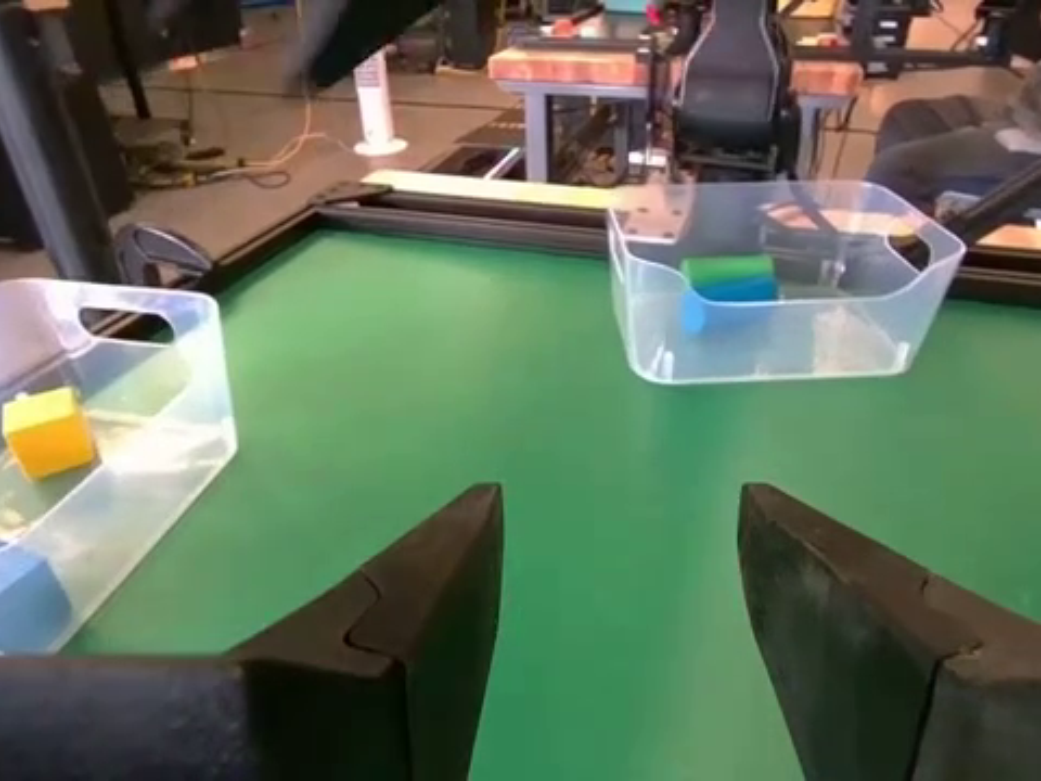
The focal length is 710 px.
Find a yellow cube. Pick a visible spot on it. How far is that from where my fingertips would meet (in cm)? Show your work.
Where the fingertips would meet: pixel (629, 520), depth ≈ 11.0 cm
Yellow cube: pixel (46, 432), depth ≈ 34.3 cm
Ahead = object depth − fingertip depth = 34.3 − 11.0 = 23.3 cm
Right of the fingertips ≈ -26.5 cm
Down from the fingertips ≈ -0.2 cm
Distance = √(ahead² + right² + down²) = √(23.3² + (-26.5)² + (-0.2)²) = 35.3 cm
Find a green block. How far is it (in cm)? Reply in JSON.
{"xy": [716, 270], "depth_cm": 48.7}
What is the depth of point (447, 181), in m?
0.729
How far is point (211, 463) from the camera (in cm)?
35.3
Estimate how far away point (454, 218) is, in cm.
62.6
